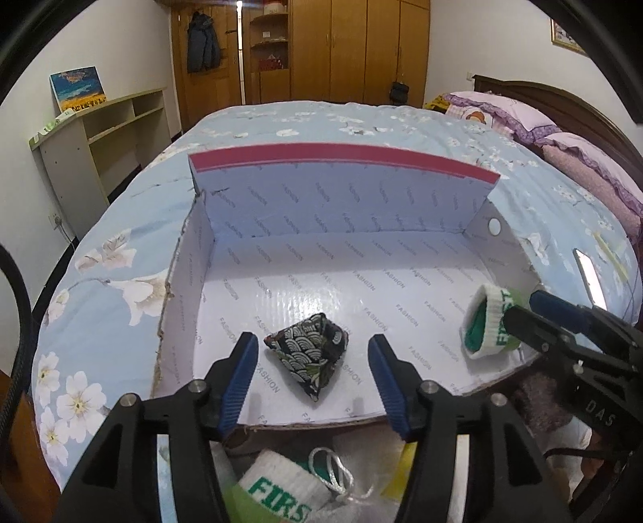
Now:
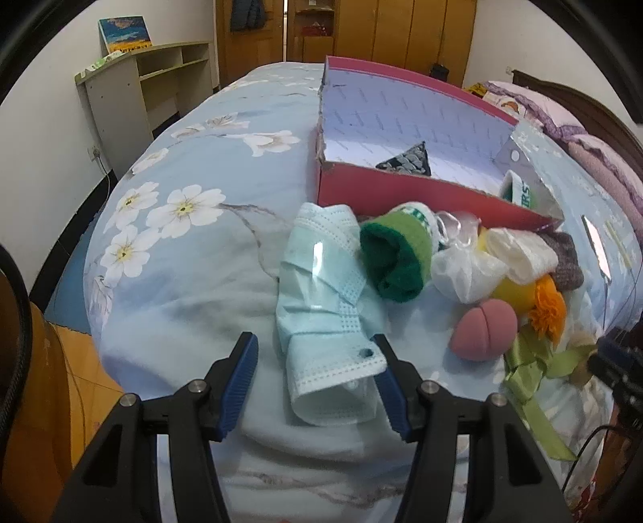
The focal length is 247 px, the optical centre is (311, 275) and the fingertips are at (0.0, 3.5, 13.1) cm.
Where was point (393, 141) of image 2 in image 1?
[309, 257]
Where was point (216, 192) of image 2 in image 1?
[98, 389]
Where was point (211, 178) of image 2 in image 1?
[93, 365]
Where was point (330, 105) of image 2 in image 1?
[218, 218]
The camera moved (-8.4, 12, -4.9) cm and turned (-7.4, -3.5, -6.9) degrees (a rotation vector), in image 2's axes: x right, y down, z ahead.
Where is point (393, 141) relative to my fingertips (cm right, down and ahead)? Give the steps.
Same point in image 1: (309, 257)
Lens distortion: too large to triangulate
Depth by eye: about 25.4 cm
Right of the camera: about 9.9 cm
Down from the camera: about -16.1 cm
Offset = (right, down, depth) - fingertips = (9.9, -16.1, 25.4) - (0.0, 3.5, 13.1) = (9.9, -19.6, 12.3) cm
Would the fingertips close on that exact spot? no
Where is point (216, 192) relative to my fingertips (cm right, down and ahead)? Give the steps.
Same point in image 1: (98, 389)
Lens distortion: too large to triangulate
Depth by eye: about 18.8 cm
Right of the camera: about -7.9 cm
Down from the camera: about -6.9 cm
Offset = (right, down, depth) - fingertips = (-7.9, -6.9, 18.8) - (0.0, 3.5, 13.1) = (-7.9, -10.4, 5.7) cm
Would the fingertips close on that exact spot? no
